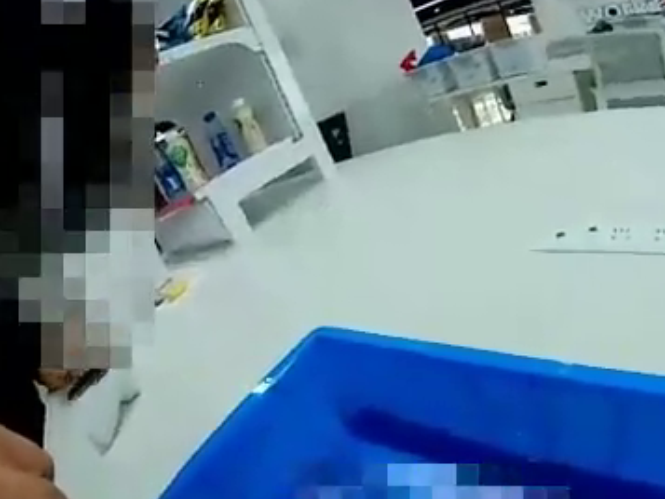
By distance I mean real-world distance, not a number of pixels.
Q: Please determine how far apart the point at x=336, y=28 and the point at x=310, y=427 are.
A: 269.8 cm
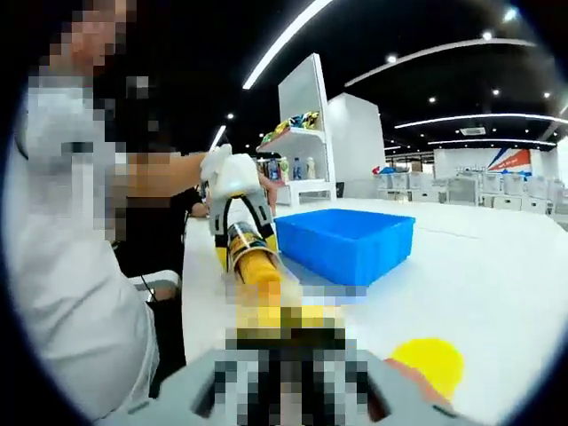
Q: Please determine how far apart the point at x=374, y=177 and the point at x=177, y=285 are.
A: 286.1 cm
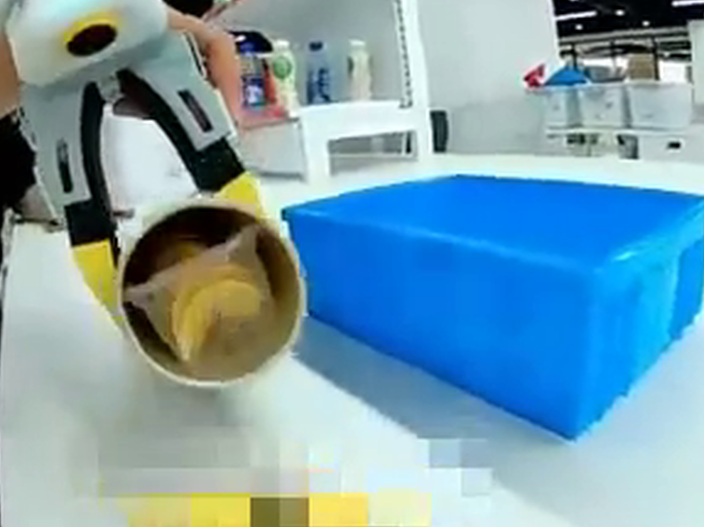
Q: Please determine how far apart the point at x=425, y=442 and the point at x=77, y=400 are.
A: 18.5 cm
